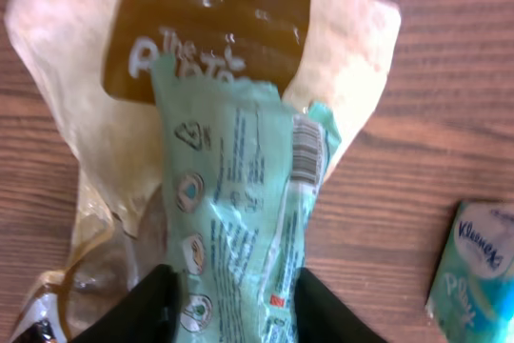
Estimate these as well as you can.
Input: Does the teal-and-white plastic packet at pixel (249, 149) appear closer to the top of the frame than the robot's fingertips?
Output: Yes.
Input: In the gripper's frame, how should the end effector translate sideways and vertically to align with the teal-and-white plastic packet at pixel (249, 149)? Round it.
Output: Right 1 cm, up 4 cm.
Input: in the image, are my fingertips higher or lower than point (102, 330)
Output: Higher.
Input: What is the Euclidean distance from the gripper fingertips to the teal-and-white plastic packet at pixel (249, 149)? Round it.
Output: 4 cm.
